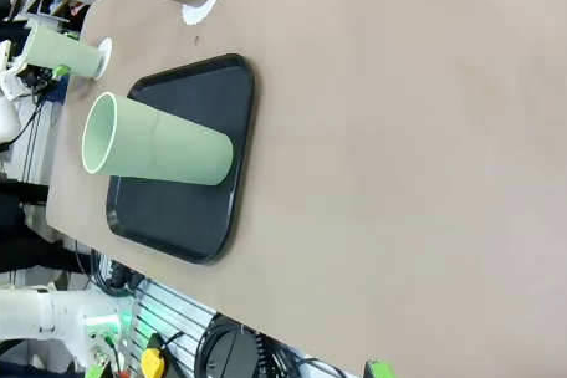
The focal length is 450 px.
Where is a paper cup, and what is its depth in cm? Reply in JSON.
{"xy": [50, 49], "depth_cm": 82.4}
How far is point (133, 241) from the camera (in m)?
0.70
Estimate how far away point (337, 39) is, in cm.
41.6
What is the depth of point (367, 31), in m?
0.39
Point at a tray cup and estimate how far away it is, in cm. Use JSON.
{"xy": [131, 138], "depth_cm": 43.0}
